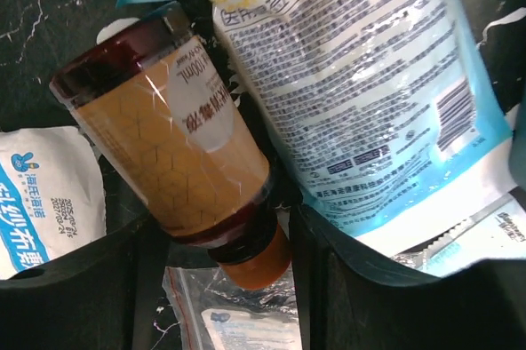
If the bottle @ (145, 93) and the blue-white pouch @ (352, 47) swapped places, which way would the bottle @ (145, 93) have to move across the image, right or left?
right

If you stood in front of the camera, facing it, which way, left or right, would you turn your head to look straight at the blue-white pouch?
left

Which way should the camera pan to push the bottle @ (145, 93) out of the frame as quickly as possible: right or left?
right

